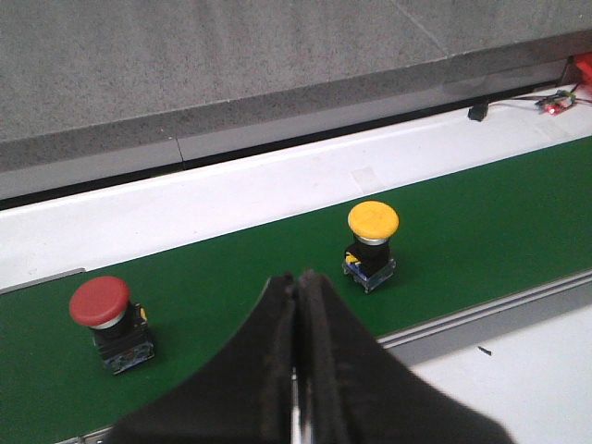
Q: Tell me the width of the large yellow button at <373, 219> in the real world. I need it in millimeters. A rough figure will do. Tell me briefly.
A: 37 mm, roughly.
Q: How wide is the round glossy red mushroom-cap button at <99, 301> where the fingers would close on it, in millimeters? A rough figure will do. Tell me briefly.
A: Maybe 37 mm.
